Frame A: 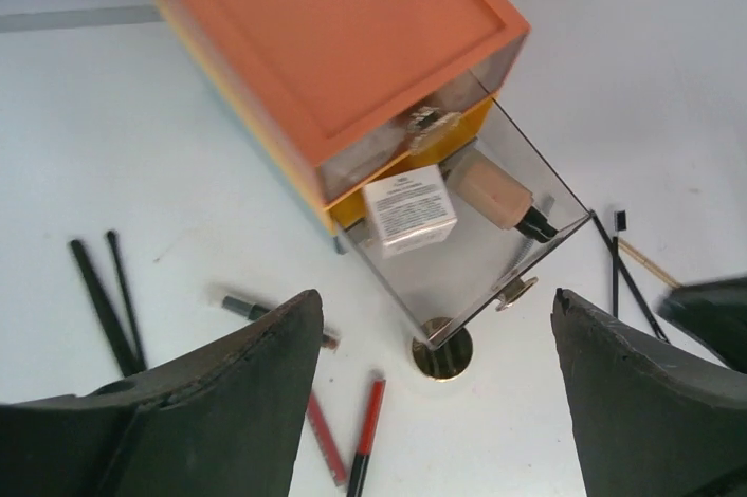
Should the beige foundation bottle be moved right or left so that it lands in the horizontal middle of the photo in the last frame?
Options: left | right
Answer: left
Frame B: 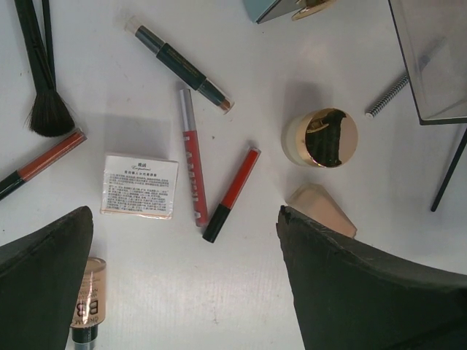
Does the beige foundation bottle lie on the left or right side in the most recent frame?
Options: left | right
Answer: left
